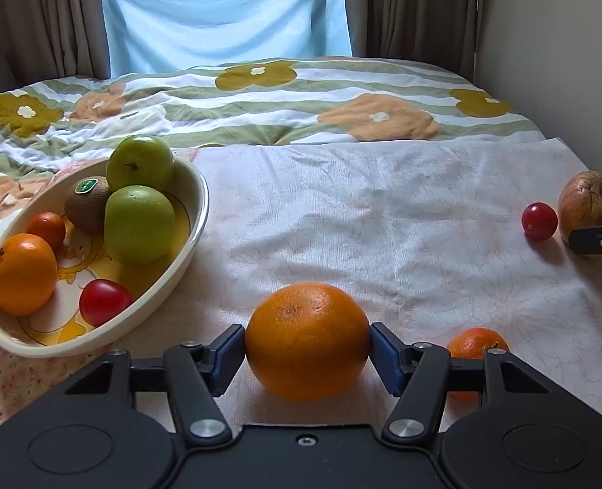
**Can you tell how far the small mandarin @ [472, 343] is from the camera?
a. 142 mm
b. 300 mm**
a

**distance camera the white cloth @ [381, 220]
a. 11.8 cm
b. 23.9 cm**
b

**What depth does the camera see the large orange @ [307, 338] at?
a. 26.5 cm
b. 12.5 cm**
b

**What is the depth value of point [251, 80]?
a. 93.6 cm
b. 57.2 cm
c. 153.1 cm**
a

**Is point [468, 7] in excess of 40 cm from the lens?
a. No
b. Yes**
b

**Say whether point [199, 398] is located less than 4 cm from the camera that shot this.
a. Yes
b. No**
b

